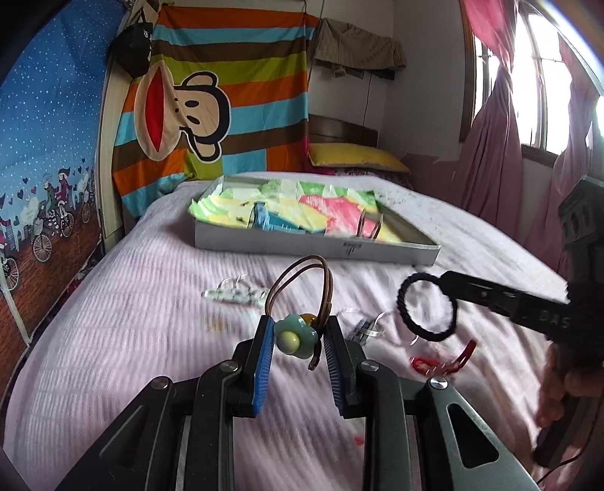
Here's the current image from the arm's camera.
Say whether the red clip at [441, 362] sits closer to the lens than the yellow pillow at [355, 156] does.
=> Yes.
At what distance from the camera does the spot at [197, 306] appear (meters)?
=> Estimated at 0.16 meters.
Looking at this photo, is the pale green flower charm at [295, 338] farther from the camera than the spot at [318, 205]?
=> No.
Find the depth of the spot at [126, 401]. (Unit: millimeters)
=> Maybe 77 millimeters.
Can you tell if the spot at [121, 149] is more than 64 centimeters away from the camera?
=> Yes.
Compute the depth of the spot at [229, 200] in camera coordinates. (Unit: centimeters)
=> 39 centimeters or so.
